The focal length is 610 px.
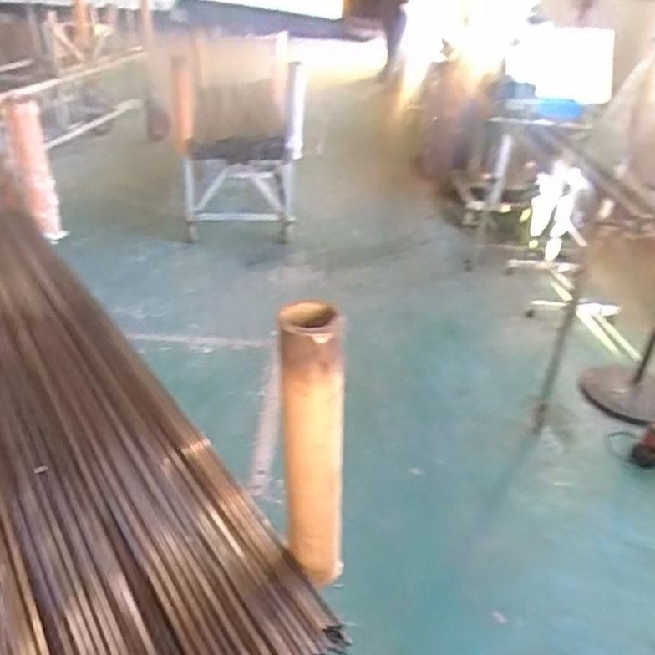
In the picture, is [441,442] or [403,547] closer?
[403,547]

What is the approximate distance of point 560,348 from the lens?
2.363m

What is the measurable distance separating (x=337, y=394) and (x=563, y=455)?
5.230 feet

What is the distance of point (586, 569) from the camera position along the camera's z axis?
5.732ft

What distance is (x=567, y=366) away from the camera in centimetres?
240.6

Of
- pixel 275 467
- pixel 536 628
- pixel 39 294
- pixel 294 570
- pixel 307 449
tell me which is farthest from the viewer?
pixel 275 467

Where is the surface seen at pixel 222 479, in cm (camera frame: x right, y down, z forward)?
(-20.0, 29.0, 116.8)

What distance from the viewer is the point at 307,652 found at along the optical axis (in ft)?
2.853

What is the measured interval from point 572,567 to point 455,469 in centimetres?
46.7

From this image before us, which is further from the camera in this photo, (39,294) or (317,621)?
(39,294)

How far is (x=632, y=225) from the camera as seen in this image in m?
1.715

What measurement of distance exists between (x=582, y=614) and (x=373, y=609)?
546 mm

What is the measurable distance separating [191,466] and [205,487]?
0.058 metres

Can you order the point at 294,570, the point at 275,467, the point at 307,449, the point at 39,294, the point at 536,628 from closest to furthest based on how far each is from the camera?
the point at 307,449 → the point at 294,570 → the point at 536,628 → the point at 39,294 → the point at 275,467

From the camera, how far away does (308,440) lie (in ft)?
2.827

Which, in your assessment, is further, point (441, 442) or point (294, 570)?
point (441, 442)

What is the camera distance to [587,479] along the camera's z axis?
6.789 ft

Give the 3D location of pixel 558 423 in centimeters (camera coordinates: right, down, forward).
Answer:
(84.2, 34.9, 223.7)

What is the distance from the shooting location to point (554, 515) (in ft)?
6.320

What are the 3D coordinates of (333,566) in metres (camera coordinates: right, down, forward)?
(0.010, 0.391, 1.006)

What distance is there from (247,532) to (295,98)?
6.020ft

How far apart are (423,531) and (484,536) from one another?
180 millimetres

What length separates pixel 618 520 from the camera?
1934 mm
